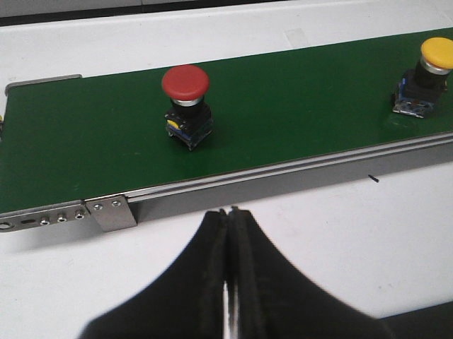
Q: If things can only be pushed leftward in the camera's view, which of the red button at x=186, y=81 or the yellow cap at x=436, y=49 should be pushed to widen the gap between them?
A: the red button
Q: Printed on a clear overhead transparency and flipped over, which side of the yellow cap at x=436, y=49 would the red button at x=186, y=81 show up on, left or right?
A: right
